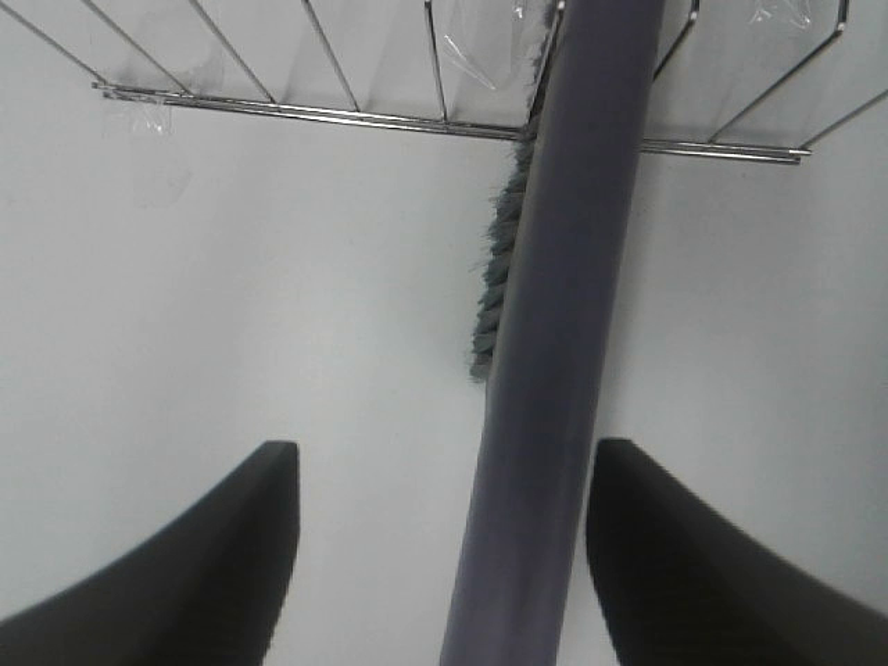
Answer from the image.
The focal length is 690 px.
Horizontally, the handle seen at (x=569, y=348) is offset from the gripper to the right.
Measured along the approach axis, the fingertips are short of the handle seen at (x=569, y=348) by 0.06 m.
